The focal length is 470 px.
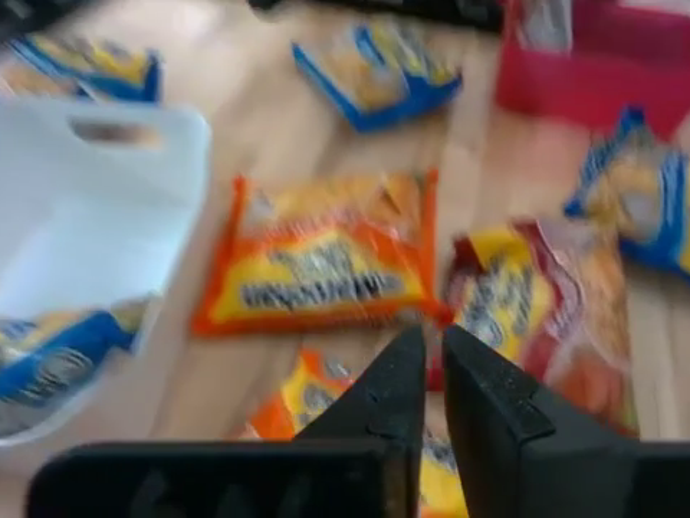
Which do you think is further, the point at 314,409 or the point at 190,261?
the point at 190,261

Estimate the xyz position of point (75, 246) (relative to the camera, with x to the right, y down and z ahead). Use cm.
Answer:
(-17.5, -0.8, 32.1)

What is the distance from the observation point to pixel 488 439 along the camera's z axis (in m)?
0.07

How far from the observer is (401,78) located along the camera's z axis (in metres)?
0.39

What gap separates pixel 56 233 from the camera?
0.33 metres

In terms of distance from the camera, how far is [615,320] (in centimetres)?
24.5

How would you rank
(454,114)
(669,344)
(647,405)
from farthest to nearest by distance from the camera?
1. (454,114)
2. (669,344)
3. (647,405)

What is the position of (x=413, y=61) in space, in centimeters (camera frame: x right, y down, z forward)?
(6.1, -17.4, 40.7)

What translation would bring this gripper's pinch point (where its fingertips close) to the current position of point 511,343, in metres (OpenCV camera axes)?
(0.069, 0.025, 0.136)

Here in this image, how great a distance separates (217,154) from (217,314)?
0.16 m

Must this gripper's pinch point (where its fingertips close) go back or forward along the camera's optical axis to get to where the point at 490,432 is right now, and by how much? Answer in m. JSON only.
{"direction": "back", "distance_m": 0.042}

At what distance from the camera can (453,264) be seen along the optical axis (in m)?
0.31

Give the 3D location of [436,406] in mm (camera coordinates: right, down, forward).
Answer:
(50, 80, 248)

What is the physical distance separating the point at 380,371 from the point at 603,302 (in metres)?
0.22

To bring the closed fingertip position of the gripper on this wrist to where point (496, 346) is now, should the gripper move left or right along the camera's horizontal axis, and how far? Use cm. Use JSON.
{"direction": "right", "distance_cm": 6.1}

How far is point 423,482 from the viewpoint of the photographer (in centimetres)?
19.6

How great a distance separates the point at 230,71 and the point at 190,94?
49mm

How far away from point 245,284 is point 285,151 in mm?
150

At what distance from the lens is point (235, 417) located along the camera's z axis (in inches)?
9.96

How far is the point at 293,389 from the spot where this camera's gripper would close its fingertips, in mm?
133

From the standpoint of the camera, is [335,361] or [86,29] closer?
[335,361]

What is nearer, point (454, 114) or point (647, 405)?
point (647, 405)

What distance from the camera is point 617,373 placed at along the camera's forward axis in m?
0.23

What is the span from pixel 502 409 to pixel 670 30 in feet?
1.71

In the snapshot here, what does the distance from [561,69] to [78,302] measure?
0.39 m

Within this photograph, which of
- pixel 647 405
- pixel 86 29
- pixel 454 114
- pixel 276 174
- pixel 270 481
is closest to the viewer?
pixel 270 481

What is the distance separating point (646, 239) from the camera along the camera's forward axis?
29.3 cm
